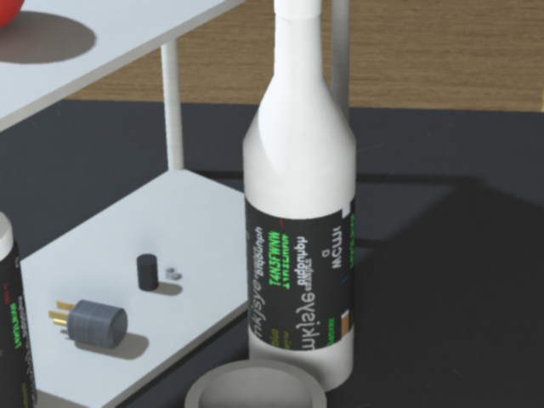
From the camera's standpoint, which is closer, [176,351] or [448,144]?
[176,351]

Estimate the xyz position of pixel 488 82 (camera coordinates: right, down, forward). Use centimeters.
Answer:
(44.8, -25.3, 321.4)

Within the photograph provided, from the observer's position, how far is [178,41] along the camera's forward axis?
11.160ft

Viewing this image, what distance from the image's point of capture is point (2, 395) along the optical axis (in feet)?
3.419

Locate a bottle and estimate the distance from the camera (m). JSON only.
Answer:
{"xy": [301, 209], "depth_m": 1.025}

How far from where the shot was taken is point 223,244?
126.2cm

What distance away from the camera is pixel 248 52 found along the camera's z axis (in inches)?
131.88

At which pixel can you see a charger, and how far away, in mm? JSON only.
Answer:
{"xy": [92, 322], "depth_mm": 1133}

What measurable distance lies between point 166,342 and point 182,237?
0.467 ft

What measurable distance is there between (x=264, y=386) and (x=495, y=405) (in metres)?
0.166

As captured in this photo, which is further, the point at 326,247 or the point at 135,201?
the point at 135,201

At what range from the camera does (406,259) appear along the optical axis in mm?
1253

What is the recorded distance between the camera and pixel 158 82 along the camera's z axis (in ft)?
10.628

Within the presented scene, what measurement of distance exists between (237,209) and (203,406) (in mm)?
292

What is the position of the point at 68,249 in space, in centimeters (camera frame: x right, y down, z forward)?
(-16.5, 3.7, 125.9)

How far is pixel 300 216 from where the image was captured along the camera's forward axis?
1.028 metres

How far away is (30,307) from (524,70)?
87.06 inches

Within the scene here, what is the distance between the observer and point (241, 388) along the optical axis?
3.504ft

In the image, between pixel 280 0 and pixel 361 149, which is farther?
pixel 361 149
